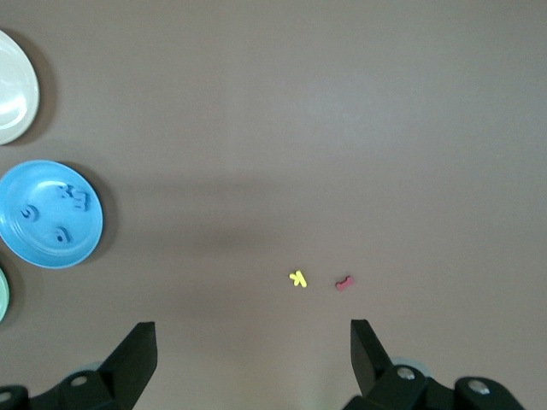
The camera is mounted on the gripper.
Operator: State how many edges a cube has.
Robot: 12 edges
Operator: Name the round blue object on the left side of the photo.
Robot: A blue plate
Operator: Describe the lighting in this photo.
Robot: The lighting is soft and fairly dim, with a faint glare on the surface.
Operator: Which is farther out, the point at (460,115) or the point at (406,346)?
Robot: The point at (406,346).
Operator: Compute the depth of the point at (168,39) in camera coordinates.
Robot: Roughly 0.551 m.
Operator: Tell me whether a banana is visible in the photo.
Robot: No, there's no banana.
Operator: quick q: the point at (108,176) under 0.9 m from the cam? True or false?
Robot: True.
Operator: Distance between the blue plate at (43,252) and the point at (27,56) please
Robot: Roughly 0.348 m.
